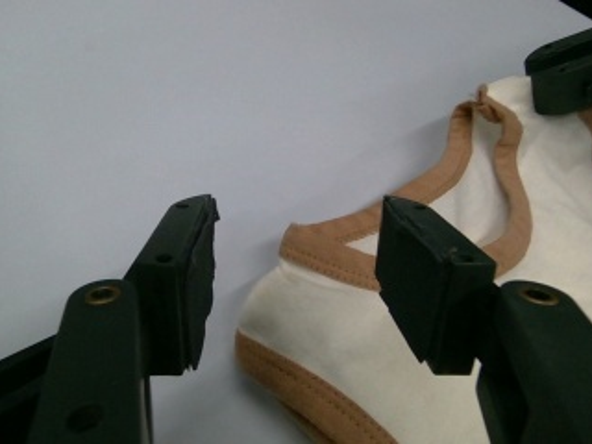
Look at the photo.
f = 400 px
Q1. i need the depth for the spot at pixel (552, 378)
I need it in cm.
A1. about 5.4 centimeters

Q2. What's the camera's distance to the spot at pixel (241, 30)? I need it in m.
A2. about 0.252 meters

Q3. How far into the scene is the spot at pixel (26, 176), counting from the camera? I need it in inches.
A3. about 6.2 inches

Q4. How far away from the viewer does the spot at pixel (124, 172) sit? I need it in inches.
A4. about 6.7 inches

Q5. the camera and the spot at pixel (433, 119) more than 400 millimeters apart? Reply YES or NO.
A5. NO

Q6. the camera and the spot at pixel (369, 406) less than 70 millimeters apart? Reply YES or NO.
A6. NO

